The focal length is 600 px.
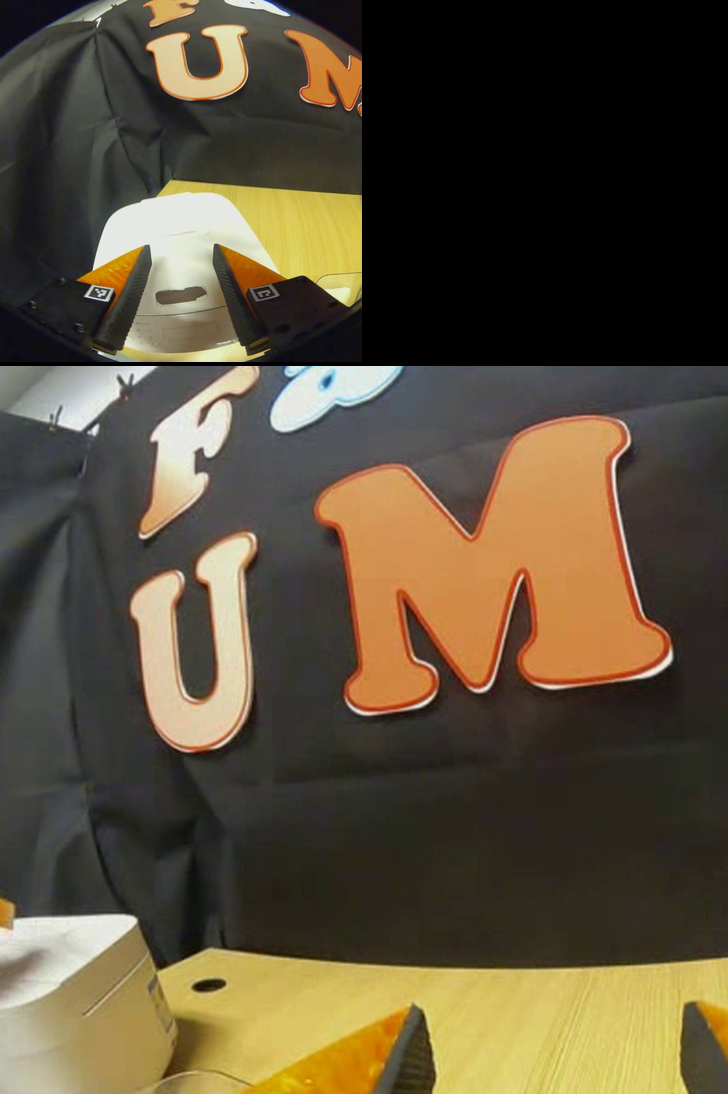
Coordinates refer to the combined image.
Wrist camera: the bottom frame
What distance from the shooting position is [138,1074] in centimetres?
45.6

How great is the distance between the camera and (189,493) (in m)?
0.840

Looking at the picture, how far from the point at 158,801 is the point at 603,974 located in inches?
29.50

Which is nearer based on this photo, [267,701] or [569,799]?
[569,799]

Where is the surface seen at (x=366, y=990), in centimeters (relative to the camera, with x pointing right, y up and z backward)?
(-1.6, -38.1, -70.6)

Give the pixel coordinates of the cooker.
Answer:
(31, 1019)

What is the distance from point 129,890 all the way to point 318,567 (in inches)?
30.03

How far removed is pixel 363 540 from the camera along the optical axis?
2.133 ft

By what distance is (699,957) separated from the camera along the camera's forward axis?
1.741 ft

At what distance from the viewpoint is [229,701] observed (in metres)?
0.804

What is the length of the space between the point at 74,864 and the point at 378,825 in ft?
2.414

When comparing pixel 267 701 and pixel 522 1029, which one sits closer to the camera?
pixel 522 1029

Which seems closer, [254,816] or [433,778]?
[433,778]

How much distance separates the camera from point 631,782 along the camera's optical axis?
534 mm

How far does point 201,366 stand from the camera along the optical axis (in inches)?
33.81

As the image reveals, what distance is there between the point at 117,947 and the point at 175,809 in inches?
17.83

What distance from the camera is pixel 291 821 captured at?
0.779 m

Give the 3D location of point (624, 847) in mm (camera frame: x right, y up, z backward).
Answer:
(264, -138, -551)
